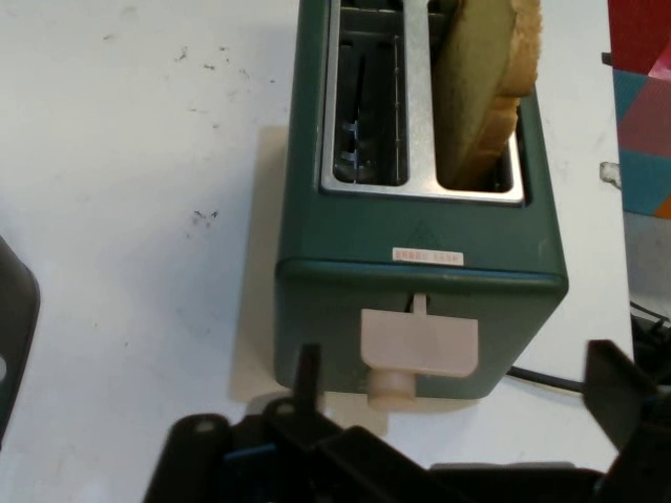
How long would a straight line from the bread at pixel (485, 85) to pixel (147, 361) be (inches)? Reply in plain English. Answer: The direct distance between the bread at pixel (485, 85) and pixel (147, 361) works out to 10.4in.
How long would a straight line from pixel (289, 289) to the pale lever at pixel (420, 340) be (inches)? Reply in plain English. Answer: The direct distance between pixel (289, 289) and the pale lever at pixel (420, 340) works out to 2.4in.
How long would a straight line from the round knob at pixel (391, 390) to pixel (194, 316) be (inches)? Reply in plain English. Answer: The direct distance between the round knob at pixel (391, 390) and pixel (194, 316) works out to 6.6in.
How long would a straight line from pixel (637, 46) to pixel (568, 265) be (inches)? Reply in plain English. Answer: The direct distance between pixel (637, 46) and pixel (568, 265) works out to 22.4in.
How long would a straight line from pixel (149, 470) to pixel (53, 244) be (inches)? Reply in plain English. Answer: The direct distance between pixel (149, 470) and pixel (53, 244) works out to 6.9in.
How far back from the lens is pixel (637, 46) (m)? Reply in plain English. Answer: Along the camera's viewing axis, pixel (637, 46) is 0.882m out.
